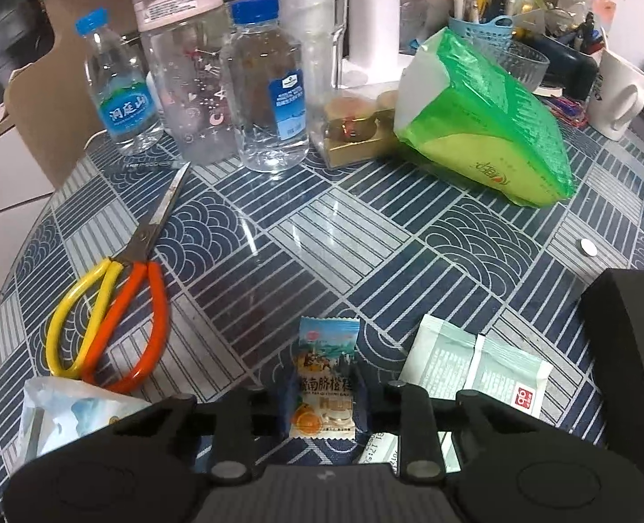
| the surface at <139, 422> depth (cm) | 7.1 |
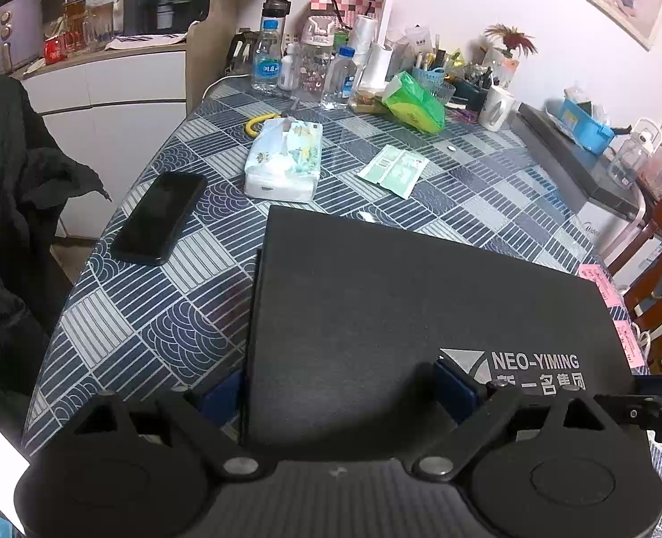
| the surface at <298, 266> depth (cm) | 16.5 |
